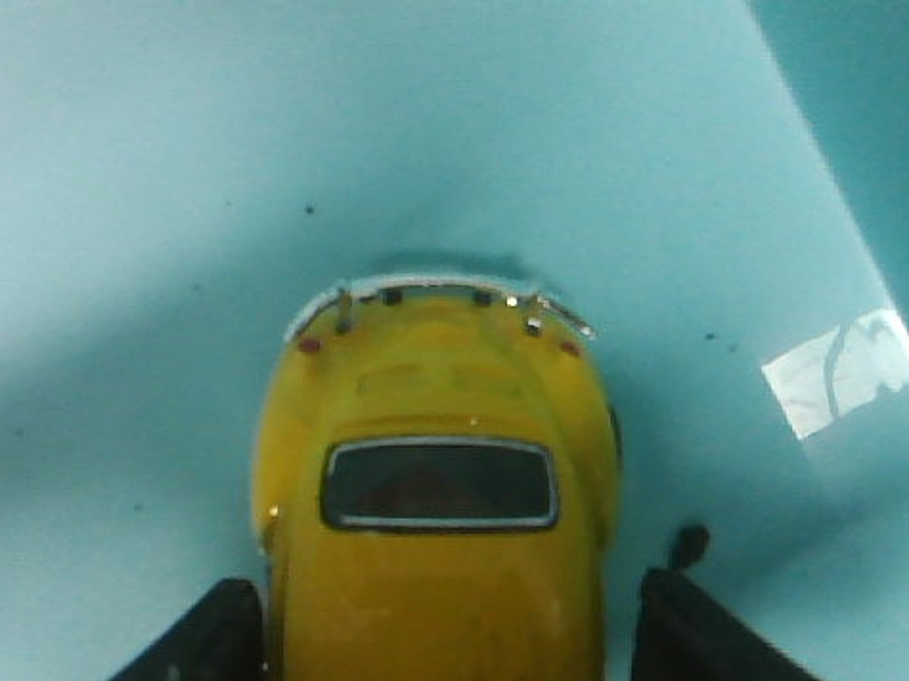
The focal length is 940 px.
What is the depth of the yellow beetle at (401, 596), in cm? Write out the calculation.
True size: about 3.7 cm
Endpoints: (268, 596), (603, 596)
Apparent size = 603 - 268 = 335 px
Distance = focal length * true size / apparent size = 940 * 3.7 / 335 = 10.4 cm
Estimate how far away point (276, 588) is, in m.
0.105
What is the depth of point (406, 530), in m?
0.101
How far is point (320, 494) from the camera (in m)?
0.103
